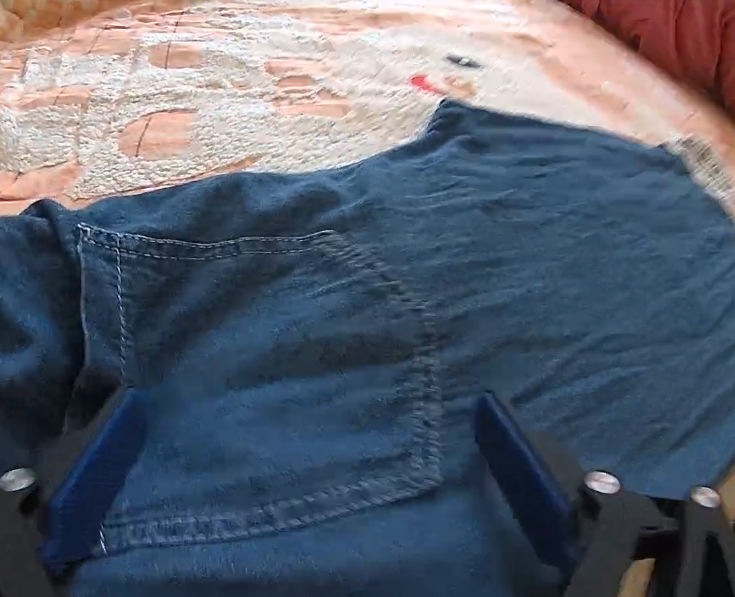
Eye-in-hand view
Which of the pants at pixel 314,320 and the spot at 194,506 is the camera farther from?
The pants at pixel 314,320.
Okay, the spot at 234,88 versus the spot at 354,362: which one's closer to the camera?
The spot at 354,362.
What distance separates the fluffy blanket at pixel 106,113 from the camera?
Around 0.212 meters.
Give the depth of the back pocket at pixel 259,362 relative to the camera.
Around 0.122 meters.
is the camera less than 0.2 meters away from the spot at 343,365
Yes.
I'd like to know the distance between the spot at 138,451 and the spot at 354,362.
Around 0.068 meters.
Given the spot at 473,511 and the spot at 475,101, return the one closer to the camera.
The spot at 473,511.
